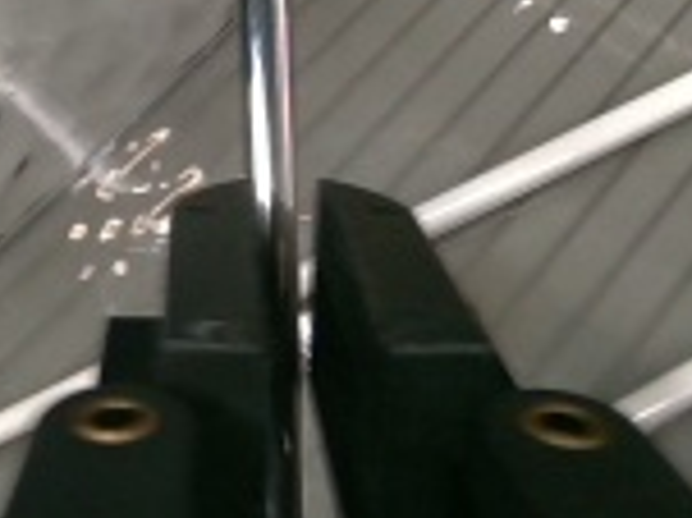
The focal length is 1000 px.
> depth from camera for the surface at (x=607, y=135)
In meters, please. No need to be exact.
0.19 meters
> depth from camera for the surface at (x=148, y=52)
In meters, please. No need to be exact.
0.19 meters
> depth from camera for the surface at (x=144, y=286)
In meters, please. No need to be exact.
0.18 meters
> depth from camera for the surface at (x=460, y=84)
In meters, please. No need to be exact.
0.20 meters
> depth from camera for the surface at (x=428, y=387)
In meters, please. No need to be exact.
0.07 meters
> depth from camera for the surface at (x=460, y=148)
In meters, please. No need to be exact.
0.20 meters
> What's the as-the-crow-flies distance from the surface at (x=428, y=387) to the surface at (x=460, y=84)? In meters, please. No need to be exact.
0.14 meters
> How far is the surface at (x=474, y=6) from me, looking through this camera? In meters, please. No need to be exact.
0.21 meters
